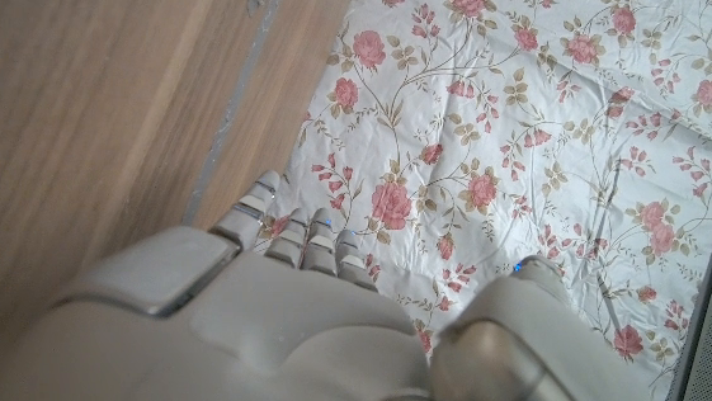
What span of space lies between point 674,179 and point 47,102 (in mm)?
904

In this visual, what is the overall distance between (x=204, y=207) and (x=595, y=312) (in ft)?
2.344

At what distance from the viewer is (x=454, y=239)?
0.548 metres

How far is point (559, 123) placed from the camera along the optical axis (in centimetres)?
57.6

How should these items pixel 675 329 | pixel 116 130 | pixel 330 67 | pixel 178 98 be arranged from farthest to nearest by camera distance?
1. pixel 675 329
2. pixel 330 67
3. pixel 178 98
4. pixel 116 130

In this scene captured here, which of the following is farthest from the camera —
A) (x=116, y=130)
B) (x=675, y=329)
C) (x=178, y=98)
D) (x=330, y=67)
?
(x=675, y=329)

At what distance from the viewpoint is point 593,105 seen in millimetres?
580

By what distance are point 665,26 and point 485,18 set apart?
0.371 meters

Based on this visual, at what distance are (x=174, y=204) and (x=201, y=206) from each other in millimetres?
41

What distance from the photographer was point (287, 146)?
462 mm

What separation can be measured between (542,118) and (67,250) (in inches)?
27.27

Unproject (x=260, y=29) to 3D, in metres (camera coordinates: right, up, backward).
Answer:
(-0.082, 0.135, -0.241)

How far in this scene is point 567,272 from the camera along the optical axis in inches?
22.15

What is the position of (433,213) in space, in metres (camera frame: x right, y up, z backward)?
(0.148, -0.024, -0.548)

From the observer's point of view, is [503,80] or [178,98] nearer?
[178,98]

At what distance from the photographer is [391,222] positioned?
536 millimetres

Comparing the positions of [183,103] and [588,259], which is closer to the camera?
[183,103]

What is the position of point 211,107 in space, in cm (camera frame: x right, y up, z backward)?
(-10.9, 6.5, -21.0)

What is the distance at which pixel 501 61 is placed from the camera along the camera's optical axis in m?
0.560

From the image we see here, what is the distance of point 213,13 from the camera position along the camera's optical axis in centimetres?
17.7

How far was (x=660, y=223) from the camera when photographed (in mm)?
584

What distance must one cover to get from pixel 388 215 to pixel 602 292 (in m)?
0.449

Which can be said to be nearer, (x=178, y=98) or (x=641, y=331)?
(x=178, y=98)
